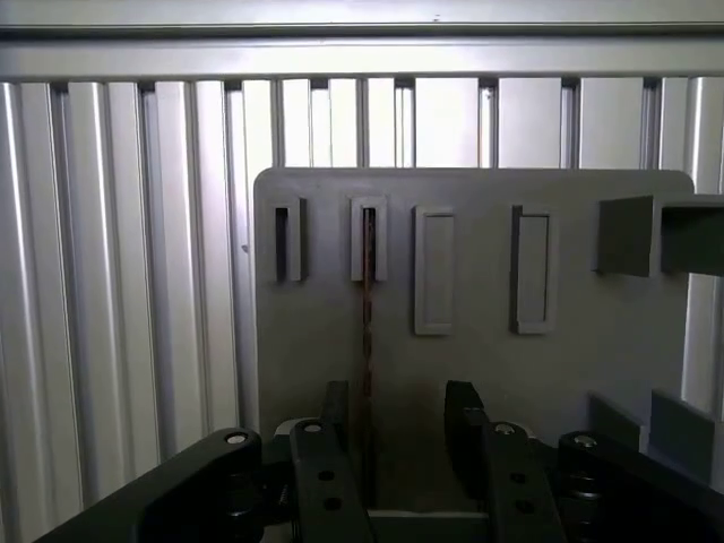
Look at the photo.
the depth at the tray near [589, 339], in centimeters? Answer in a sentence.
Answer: From the lens, the tray near [589, 339] is about 21.4 cm away.
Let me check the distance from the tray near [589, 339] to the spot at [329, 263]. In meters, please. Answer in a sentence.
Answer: The vector from the tray near [589, 339] to the spot at [329, 263] has a length of 0.130 m.
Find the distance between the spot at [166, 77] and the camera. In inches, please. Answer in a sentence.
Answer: The spot at [166, 77] has a depth from the camera of 8.1 in.
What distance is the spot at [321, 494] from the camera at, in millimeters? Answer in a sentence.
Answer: Along the camera's viewing axis, the spot at [321, 494] is 82 mm out.
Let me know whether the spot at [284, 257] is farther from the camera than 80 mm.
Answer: Yes.
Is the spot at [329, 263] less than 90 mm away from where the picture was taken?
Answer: No.
